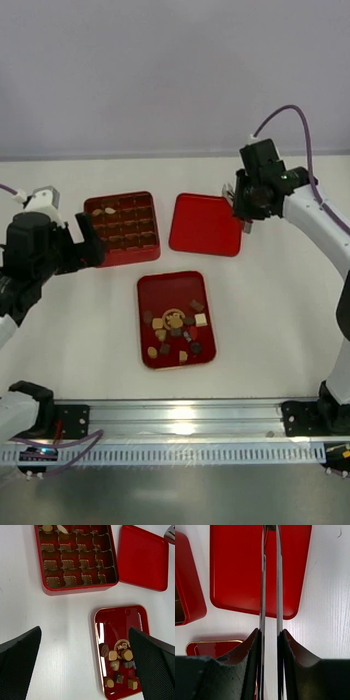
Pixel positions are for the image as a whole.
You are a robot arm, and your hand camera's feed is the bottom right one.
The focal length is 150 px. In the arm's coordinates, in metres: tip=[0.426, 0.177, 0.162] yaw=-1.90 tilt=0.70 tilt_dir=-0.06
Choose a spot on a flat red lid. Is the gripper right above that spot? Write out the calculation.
Flat red lid: at (240, 569)
Going straight down, the gripper lands at: (288, 609)
Gap right in the picture ≈ -0.097 m
Gap up in the picture ≈ 0.075 m
Picture right, in the arm's axes = (cos(yaw), sin(yaw)) = (cos(-1.90), sin(-1.90)) = (-0.323, -0.946)
Picture up, in the arm's axes = (-sin(yaw), cos(yaw)) = (0.946, -0.323)
Move = gap right * picture right + gap up * picture up = -0.097 * (-0.323, -0.946) + 0.075 * (0.946, -0.323) = (0.102, 0.068) m
Target = tip + move = (0.426, 0.177) + (0.102, 0.068) = (0.528, 0.245) m
Distance to move = sqrt(0.102^2 + 0.068^2) = 0.123 m
Lined up (within 0.02 m)? 0.123 >= 0.02, so no
